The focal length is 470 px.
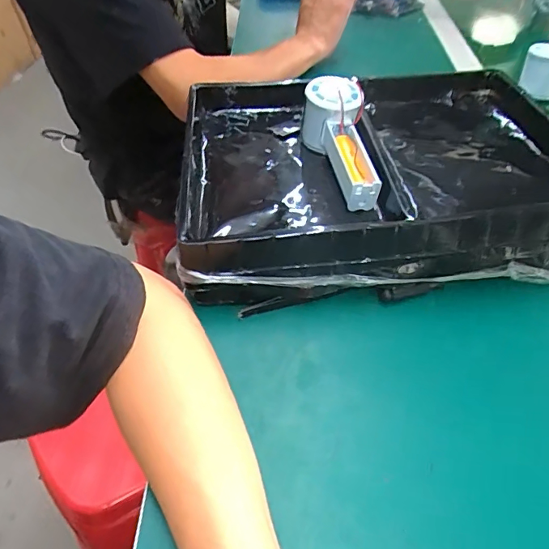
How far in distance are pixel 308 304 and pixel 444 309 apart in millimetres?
115

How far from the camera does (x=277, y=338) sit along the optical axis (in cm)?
38.4

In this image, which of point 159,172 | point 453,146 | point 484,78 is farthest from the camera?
point 159,172

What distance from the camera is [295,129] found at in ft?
1.769

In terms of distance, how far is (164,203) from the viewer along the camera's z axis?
2.902ft

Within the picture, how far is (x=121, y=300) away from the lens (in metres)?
0.290

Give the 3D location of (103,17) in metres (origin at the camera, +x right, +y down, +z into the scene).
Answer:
(-0.213, -0.320, 0.583)

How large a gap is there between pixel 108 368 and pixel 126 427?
40mm

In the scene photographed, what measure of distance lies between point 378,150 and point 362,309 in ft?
0.521

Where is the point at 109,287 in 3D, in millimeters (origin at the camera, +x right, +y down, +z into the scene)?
(-102, 8, 291)

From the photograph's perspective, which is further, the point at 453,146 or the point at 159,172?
the point at 159,172

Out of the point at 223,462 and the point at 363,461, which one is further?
the point at 363,461

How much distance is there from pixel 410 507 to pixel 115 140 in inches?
28.37

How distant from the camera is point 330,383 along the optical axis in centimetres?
35.7

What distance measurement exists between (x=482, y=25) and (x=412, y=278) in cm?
87.8

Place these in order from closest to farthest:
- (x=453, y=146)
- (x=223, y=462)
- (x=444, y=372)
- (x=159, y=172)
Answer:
(x=223, y=462)
(x=444, y=372)
(x=453, y=146)
(x=159, y=172)

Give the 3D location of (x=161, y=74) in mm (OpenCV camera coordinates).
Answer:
(-133, -235, 552)

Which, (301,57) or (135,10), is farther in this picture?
(301,57)

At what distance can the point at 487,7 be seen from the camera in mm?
938

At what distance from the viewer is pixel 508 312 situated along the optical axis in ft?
1.299

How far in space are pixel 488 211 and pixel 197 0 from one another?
68.1 centimetres

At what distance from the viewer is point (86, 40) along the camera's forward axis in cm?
64.5

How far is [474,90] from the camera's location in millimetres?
579
